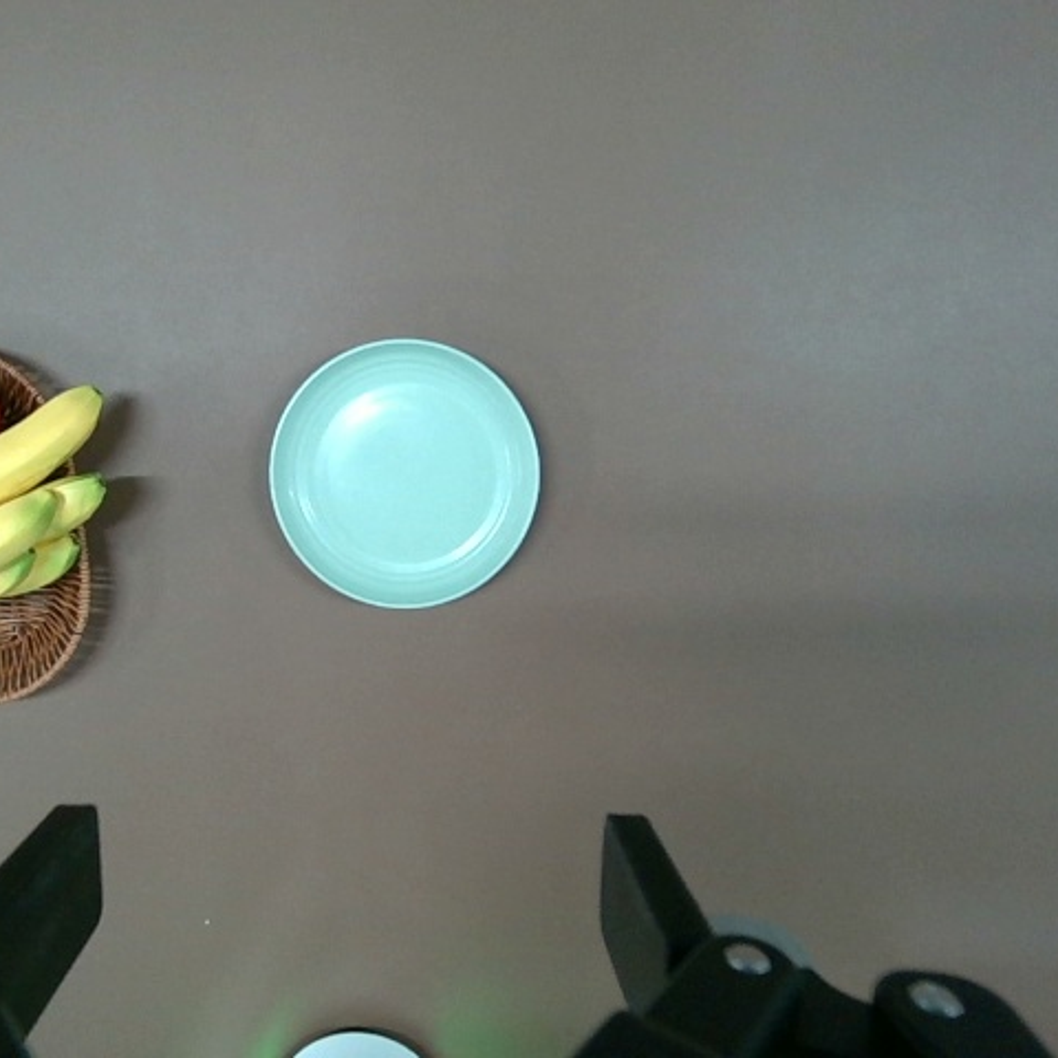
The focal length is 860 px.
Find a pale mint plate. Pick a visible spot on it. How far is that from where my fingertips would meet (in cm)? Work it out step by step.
Where the fingertips would meet: at (352, 861), depth ≈ 16.4 cm
Pale mint plate: at (406, 463), depth ≈ 64.8 cm
Ahead = object depth - fingertip depth = 64.8 - 16.4 = 48.4 cm
Right of the fingertips ≈ 1.1 cm
Down from the fingertips ≈ -11.9 cm
Total distance = √(ahead² + right² + down²) = √(48.4² + 1.1² + (-11.9)²) = 49.9 cm
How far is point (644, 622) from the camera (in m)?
0.664
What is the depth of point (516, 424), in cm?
62.5
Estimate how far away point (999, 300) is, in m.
0.615
